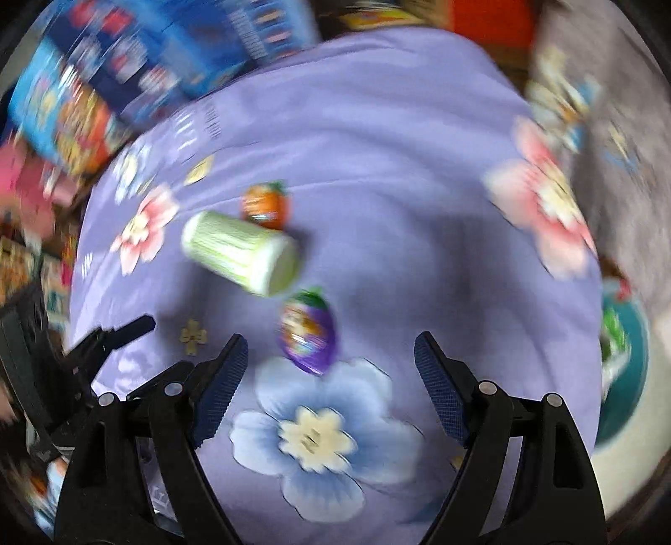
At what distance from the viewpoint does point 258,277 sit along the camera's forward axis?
0.18 meters

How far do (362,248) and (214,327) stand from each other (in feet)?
0.53

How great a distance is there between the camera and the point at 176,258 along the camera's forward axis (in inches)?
10.83

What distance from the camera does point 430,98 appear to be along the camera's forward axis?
9.18 inches

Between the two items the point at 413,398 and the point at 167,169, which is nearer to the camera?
the point at 413,398

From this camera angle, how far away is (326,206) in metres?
0.24

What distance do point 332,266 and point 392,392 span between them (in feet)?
0.38

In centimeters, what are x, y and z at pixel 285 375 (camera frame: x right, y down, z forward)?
(-3.9, 8.9, 20.3)

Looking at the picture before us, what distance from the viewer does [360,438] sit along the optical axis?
173 mm

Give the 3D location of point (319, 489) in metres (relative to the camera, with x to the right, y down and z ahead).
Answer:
(-0.011, 0.191, 0.163)

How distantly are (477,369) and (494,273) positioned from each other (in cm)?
7.9

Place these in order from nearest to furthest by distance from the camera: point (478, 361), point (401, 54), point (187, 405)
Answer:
point (187, 405) < point (478, 361) < point (401, 54)

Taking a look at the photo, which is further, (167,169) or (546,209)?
(167,169)

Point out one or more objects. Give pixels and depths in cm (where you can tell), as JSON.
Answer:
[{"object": "purple flowered cloth", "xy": [399, 209], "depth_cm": 22.2}, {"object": "purple egg-shaped wrapper", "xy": [308, 333], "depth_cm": 18.9}, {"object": "teal bin", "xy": [625, 377]}]

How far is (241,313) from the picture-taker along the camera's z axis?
0.23 m

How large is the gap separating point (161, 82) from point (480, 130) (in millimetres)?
484

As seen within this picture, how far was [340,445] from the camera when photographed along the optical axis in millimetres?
174

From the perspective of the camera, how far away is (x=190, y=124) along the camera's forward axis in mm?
321
